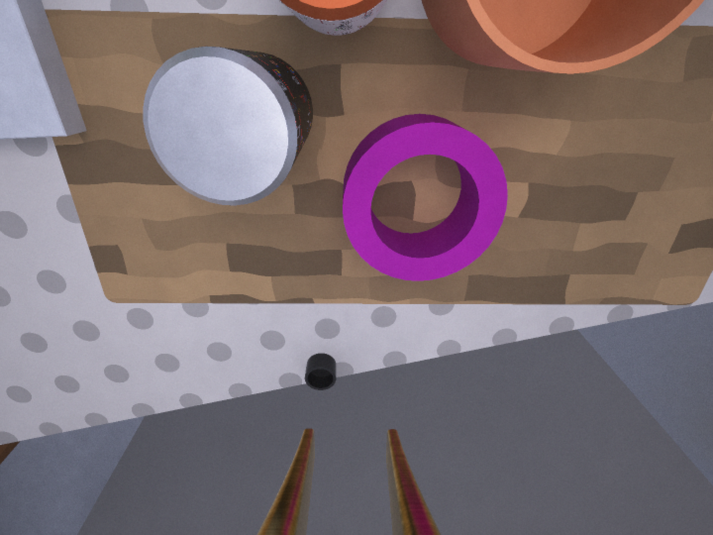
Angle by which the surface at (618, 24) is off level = 89 deg
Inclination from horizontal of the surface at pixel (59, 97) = 90 deg
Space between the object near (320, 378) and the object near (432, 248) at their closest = 12.8 cm
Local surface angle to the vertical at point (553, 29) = 90 deg
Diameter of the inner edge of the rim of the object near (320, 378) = 2.5 cm
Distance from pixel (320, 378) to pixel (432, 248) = 18.7 cm
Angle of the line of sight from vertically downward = 28 deg
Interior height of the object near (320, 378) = 1.5 cm
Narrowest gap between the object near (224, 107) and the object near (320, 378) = 19.3 cm
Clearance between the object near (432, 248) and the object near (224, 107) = 3.6 cm
